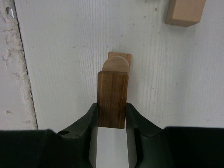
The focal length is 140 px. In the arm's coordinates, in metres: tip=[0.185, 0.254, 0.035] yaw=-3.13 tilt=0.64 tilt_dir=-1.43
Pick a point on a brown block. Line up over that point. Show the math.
Brown block: at (112, 92)
Where the gripper would land: (113, 102)
Error right in the picture ≈ 0.000 m
Error up in the picture ≈ 0.015 m
Picture right, in the arm's axes = (cos(yaw), sin(yaw)) = (cos(-3.13), sin(-3.13)) = (-1.000, -0.012)
Picture up, in the arm's axes = (-sin(yaw), cos(yaw)) = (0.012, -1.000)
Move = error right · picture right + error up · picture up = 0.000 · (-1.000, -0.012) + 0.015 · (0.012, -1.000) = (0.000, -0.015) m
Goal = tip + move = (0.185, 0.254) + (0.000, -0.015) = (0.185, 0.239) m
Distance to move = √(0.000² + (-0.015)²) = 0.015 m
Already lined up (within 0.02 m)? 0.015 < 0.02, so yes
